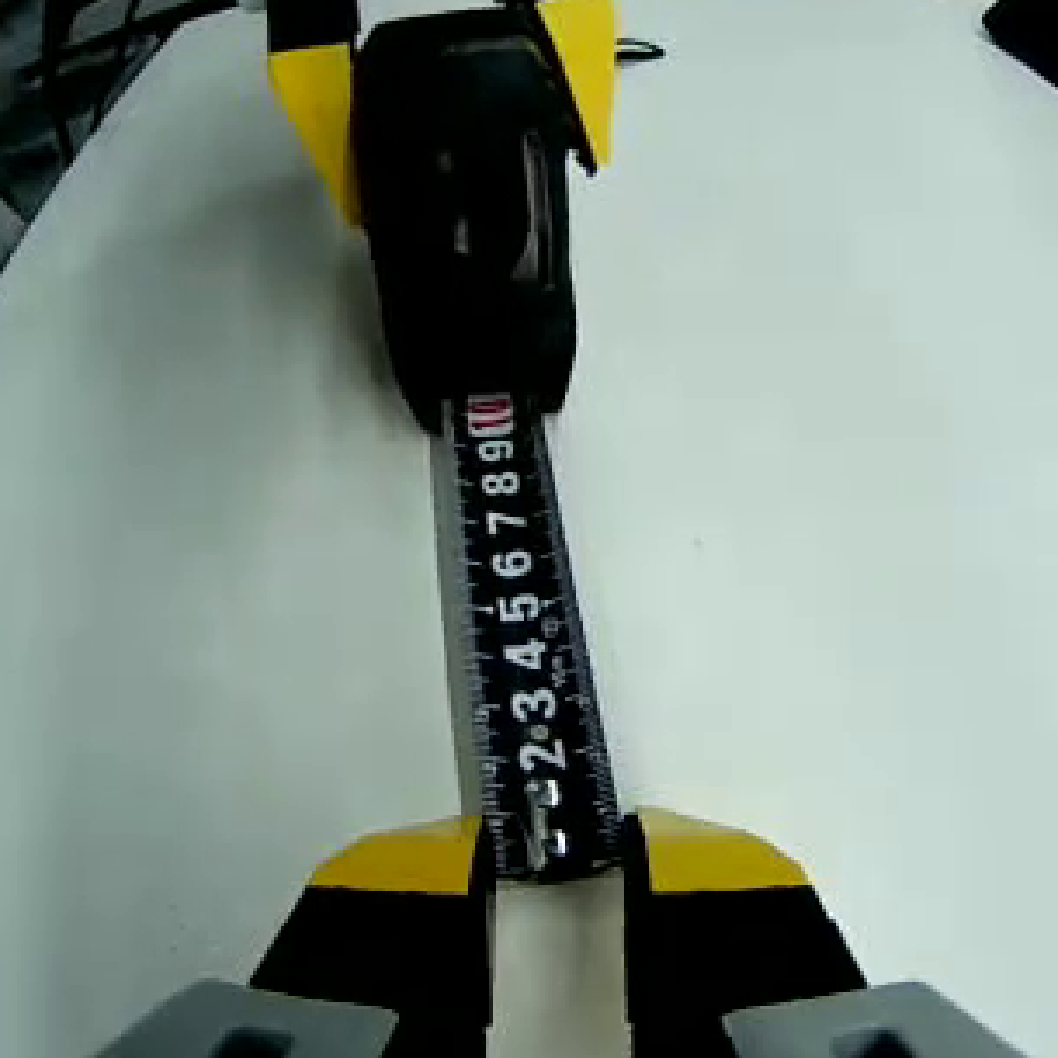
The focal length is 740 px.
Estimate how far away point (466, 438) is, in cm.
16.8
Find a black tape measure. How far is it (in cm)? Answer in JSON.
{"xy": [535, 723], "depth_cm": 12.9}
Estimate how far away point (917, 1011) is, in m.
0.049
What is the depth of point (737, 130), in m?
0.271
